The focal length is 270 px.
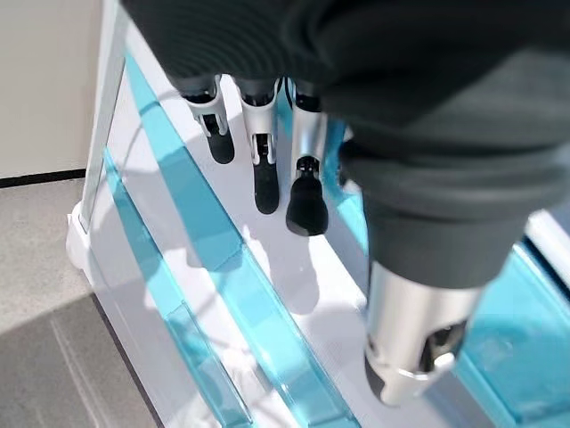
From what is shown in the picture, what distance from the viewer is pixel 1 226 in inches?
20.81

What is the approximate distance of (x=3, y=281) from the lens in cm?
49.5

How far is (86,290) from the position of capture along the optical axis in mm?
567

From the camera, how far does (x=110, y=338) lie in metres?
0.554
